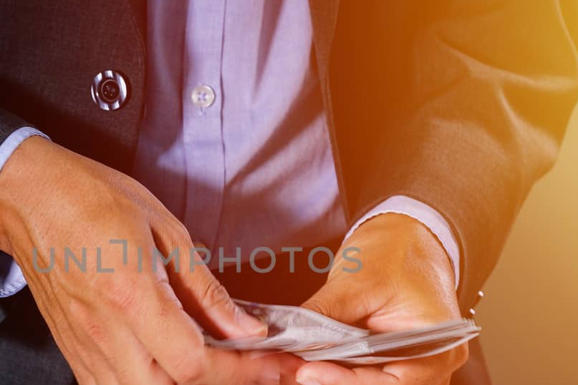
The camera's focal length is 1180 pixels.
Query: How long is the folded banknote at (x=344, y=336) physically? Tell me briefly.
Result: That's around 14.5 cm.
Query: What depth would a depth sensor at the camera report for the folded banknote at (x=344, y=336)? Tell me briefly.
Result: I'd estimate 63.5 cm.
